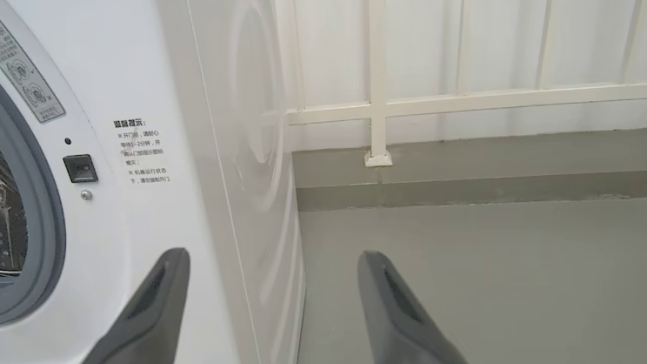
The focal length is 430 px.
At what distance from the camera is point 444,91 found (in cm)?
112.1

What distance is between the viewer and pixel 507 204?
3.562 feet

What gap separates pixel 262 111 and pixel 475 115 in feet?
2.846

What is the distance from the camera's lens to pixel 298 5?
1026 millimetres

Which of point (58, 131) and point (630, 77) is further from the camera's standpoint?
point (630, 77)

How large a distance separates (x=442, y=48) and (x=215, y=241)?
3.046 feet

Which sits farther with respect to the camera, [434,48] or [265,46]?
[434,48]

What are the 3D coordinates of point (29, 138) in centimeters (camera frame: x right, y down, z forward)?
(-21.5, -3.2, 28.5)

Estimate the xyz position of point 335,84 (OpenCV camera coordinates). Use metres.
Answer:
(0.025, -0.244, 1.100)

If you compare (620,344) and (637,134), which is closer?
(620,344)

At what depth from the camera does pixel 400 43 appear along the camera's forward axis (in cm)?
107.6

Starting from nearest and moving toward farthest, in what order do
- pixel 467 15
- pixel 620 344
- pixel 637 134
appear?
pixel 620 344, pixel 467 15, pixel 637 134

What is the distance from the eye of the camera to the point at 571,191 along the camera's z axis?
41.85 inches

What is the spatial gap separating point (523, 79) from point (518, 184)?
0.836 feet

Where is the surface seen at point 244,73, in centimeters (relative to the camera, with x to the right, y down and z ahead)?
(-7.8, -10.5, 41.4)

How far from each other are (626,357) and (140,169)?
0.737 metres

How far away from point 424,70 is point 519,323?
0.624m

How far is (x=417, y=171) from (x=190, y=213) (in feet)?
2.889

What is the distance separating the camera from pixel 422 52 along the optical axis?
42.78 inches

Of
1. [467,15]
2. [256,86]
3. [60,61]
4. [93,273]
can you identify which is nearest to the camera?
[60,61]

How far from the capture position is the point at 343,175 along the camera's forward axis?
110.6cm

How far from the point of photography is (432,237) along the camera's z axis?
98.1cm

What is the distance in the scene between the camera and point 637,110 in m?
1.191
